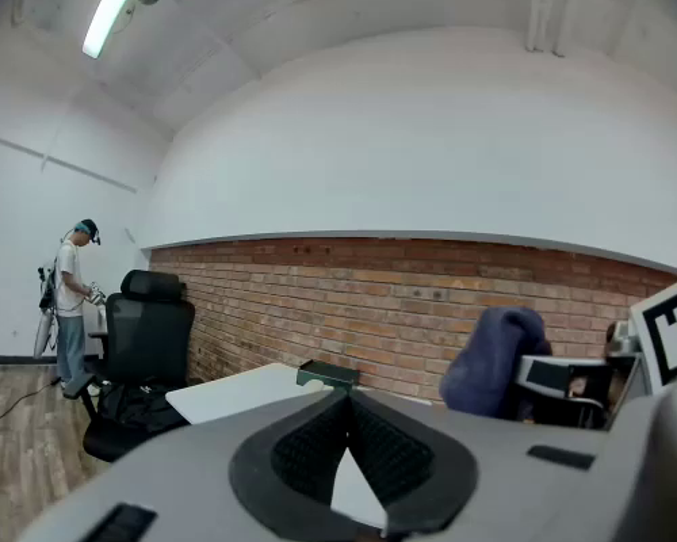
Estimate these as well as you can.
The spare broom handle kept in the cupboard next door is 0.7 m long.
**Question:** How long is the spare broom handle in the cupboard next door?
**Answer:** The spare broom handle is 0.7 m long.

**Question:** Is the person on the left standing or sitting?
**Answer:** Standing

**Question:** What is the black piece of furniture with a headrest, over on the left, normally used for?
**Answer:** Sitting on

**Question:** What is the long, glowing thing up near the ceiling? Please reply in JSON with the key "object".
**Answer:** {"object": "ceiling light"}

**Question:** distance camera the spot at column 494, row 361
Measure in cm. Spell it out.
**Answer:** fourteen centimetres

